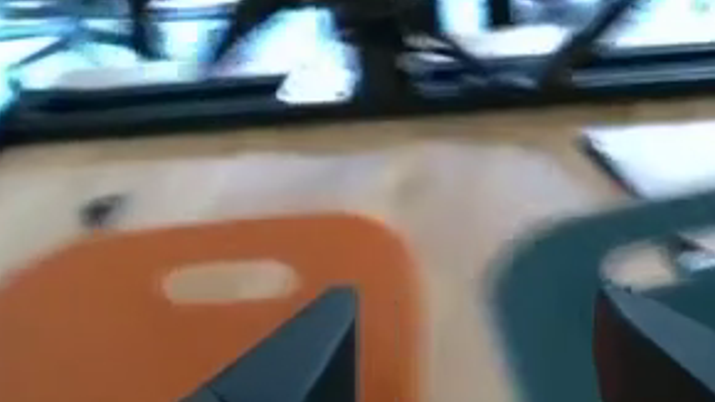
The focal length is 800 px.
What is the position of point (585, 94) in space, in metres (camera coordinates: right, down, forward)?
(0.189, -0.088, 0.647)

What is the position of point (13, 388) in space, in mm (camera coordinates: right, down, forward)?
(-148, 80, 353)

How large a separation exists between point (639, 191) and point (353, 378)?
485mm

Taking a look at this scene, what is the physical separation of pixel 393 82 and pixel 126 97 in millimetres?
268

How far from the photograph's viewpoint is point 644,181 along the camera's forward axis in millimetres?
546

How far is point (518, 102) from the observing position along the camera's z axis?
65.8cm

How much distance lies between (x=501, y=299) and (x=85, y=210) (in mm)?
422

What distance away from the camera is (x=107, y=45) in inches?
123.94

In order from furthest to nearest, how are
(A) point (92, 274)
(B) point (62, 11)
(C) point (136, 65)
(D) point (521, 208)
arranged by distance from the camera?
(B) point (62, 11)
(C) point (136, 65)
(D) point (521, 208)
(A) point (92, 274)

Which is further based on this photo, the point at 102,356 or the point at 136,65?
the point at 136,65

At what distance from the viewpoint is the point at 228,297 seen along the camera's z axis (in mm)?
381

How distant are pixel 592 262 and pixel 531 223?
0.662 ft

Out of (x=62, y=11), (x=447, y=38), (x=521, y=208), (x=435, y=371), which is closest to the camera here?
(x=435, y=371)

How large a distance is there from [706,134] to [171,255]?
0.417 m

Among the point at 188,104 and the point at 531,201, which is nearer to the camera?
the point at 531,201

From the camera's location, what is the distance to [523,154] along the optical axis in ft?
1.979

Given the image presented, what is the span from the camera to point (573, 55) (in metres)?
0.651

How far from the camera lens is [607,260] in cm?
32.9

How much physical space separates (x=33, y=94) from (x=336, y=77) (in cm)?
31.5

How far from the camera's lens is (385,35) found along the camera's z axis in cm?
64.9

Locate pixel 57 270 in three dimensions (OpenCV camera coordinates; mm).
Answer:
(-133, 30, 365)

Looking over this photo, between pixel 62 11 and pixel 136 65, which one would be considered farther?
pixel 62 11

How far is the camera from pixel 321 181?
61.1cm
